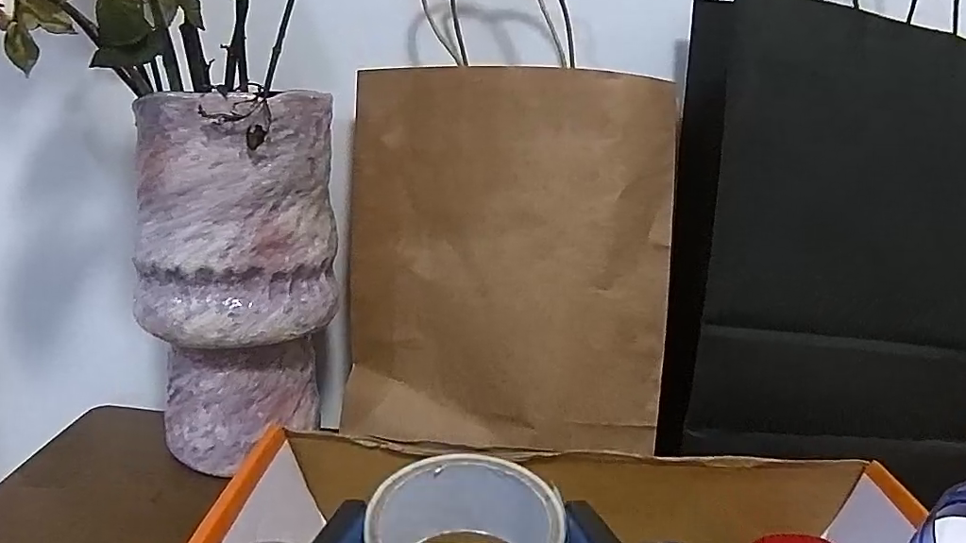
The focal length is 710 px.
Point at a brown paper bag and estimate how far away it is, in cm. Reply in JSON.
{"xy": [511, 197], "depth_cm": 41.7}
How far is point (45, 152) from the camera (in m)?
0.487
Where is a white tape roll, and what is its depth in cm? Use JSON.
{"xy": [437, 496], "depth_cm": 15.9}
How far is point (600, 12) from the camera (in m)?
0.435
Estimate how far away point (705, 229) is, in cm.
37.8
